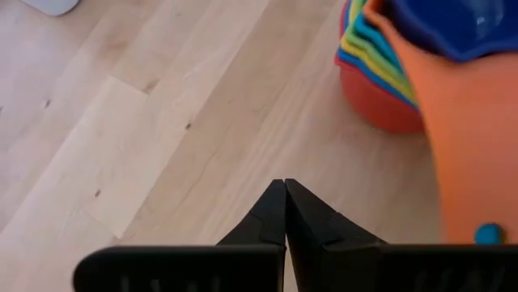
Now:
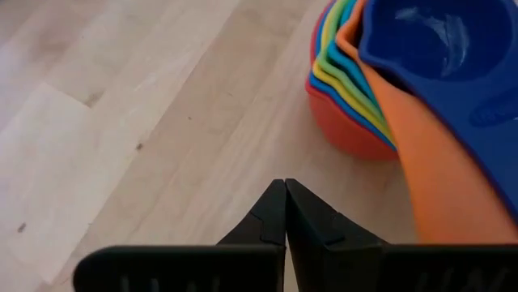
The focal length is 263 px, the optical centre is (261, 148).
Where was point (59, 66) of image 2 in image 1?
[122, 61]
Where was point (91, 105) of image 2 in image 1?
[148, 92]
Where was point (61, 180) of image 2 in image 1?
[125, 155]
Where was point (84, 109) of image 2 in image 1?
[142, 96]
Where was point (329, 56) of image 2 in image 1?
[356, 29]
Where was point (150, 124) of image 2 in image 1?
[197, 107]
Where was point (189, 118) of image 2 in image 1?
[230, 100]
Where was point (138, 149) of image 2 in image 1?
[187, 128]
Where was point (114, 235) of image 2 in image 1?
[168, 201]
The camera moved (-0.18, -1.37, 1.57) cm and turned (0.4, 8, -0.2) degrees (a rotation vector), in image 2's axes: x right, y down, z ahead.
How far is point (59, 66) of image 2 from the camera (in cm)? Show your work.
In image 1: (122, 61)
Lens distortion: small
Without the rotation = (122, 61) rotated by (-0.4, -8, 0.2) degrees = (72, 55)
Parallax in x = 72 - 59 = 13 px
Pixels from centre = 72 - 261 = -189 px
Depth = (focal length * move right - pixels from centre * move ahead) / parallax = (263 * (-0.18) - (-189) * 1.57) / 13 = (-47.34 - (-296.73)) / 13 = 249.39 / 13 = 19.2 cm
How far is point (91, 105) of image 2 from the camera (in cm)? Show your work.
In image 1: (148, 92)
Lens distortion: small
Without the rotation = (148, 92) rotated by (-0.4, -8, 0.2) degrees = (102, 89)
Parallax in y = 89 - 105 = -16 px
Pixels from centre = 89 - 148 = -59 px
Depth = (focal length * move down - pixels from centre * move ahead) / parallax = (263 * (-1.37) - (-59) * 1.57) / (-16) = (-360.31 - (-92.63)) / (-16) = -267.68 / (-16) = 16.7 cm
